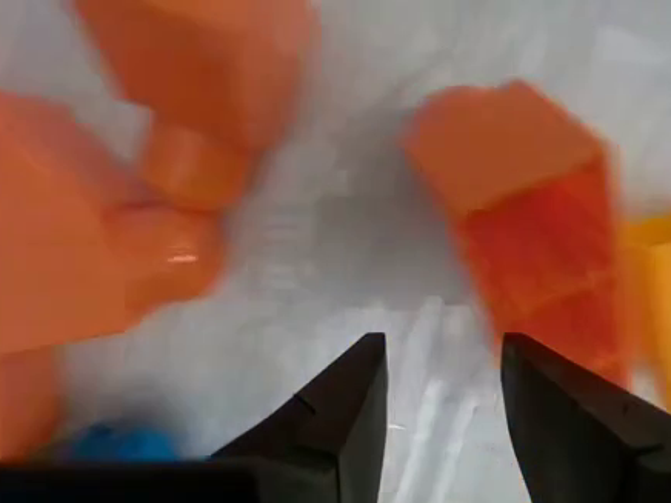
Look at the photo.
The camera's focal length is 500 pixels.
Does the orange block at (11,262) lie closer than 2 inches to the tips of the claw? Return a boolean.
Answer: False
